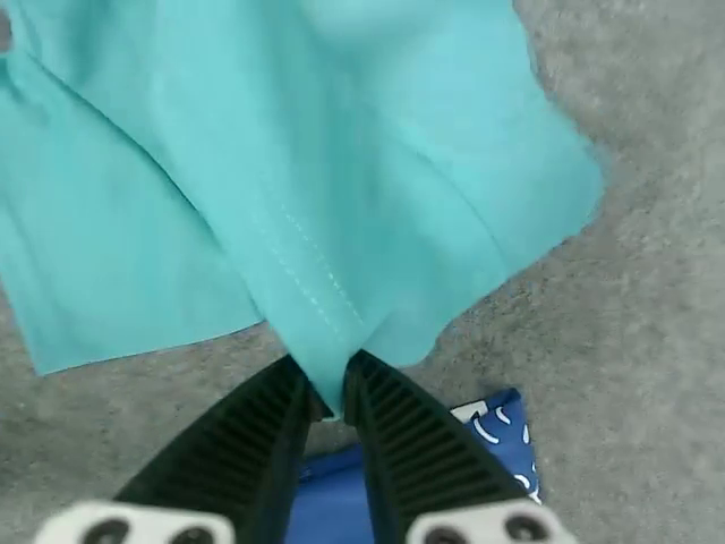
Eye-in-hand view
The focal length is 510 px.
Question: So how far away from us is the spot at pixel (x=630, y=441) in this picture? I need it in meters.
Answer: about 0.326 meters

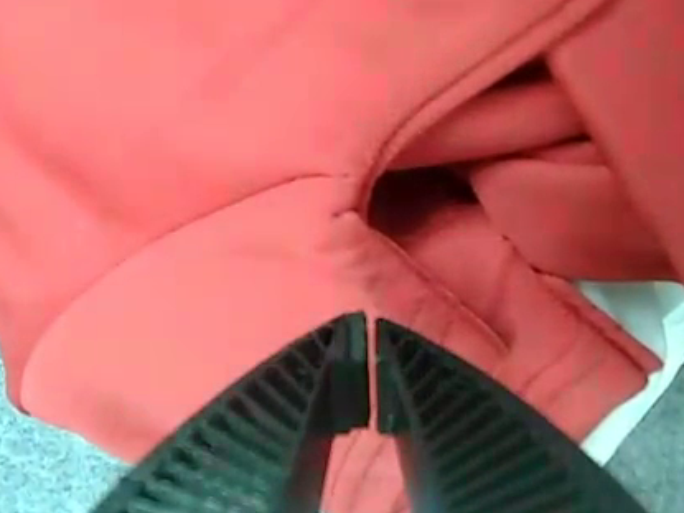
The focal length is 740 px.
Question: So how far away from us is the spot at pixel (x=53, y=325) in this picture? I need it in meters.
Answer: about 0.177 meters

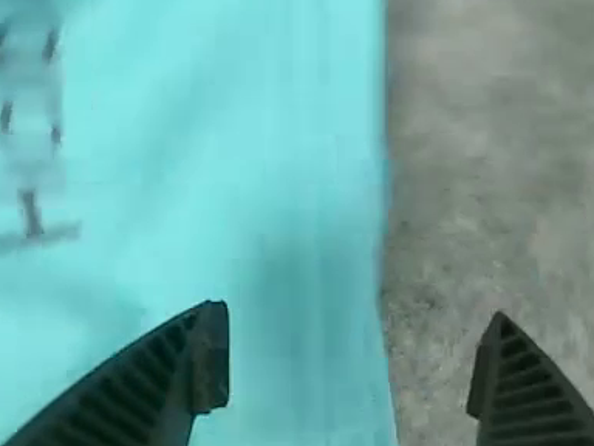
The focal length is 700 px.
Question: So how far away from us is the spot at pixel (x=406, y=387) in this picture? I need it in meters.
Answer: about 0.194 meters

